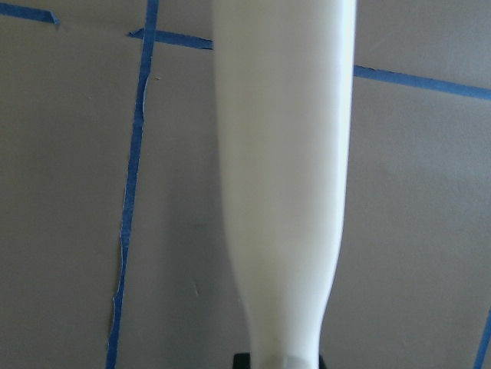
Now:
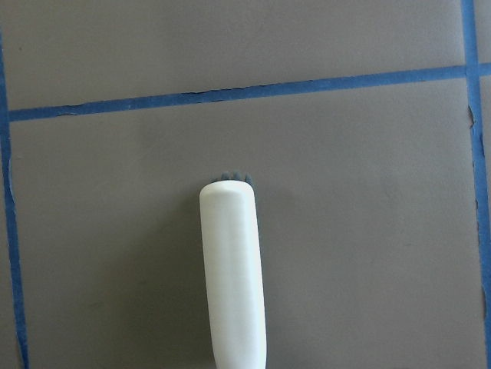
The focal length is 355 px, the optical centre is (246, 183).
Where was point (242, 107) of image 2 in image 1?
[370, 86]
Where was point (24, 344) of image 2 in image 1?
[126, 246]
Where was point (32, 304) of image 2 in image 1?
[141, 214]
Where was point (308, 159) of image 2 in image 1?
[409, 145]
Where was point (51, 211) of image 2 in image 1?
[177, 136]
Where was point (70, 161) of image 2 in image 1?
[206, 95]
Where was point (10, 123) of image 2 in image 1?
[155, 42]
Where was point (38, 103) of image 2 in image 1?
[188, 31]
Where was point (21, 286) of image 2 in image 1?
[133, 196]
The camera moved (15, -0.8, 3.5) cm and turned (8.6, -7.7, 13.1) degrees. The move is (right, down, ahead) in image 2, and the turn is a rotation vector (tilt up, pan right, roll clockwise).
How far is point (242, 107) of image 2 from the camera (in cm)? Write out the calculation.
In image 1: (370, 86)
Lens distortion: small
With the camera's turn undone = (370, 86) rotated by (-8.6, 7.7, -13.1) degrees = (400, 106)
Parallax in x = 400 - 242 = 158 px
Pixels from centre = 400 - 246 = 154 px
Depth = (focal length * move right - pixels from centre * move ahead) / parallax = (355 * 15 - 154 * 3.5) / 158 = (5325 - 539) / 158 = 4786 / 158 = 30.3 cm
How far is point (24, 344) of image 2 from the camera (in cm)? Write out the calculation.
In image 1: (126, 246)
Lens distortion: small
With the camera's turn undone = (126, 246) rotated by (-8.6, 7.7, -13.1) degrees = (196, 320)
Parallax in x = 196 - 24 = 172 px
Pixels from centre = 196 - 246 = -50 px
Depth = (focal length * move right - pixels from centre * move ahead) / parallax = (355 * 15 - (-50) * 3.5) / 172 = (5325 - (-175)) / 172 = 5500 / 172 = 32.0 cm
